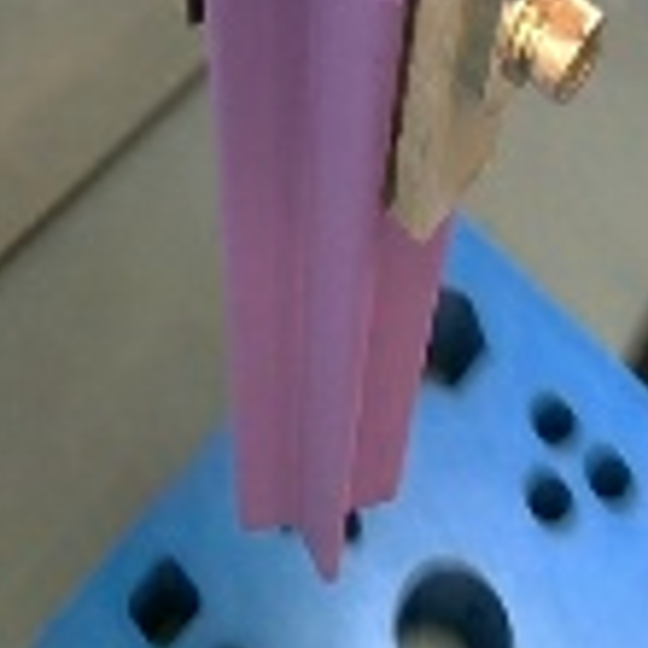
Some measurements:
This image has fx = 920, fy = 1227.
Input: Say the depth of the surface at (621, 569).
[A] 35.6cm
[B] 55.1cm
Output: [A] 35.6cm
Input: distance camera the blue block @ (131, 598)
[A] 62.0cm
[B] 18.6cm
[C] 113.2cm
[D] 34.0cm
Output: [D] 34.0cm
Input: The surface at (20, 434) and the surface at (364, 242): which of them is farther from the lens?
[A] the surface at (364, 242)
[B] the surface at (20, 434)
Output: [B] the surface at (20, 434)
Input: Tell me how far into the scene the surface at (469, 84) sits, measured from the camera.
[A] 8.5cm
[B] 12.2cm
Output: [B] 12.2cm
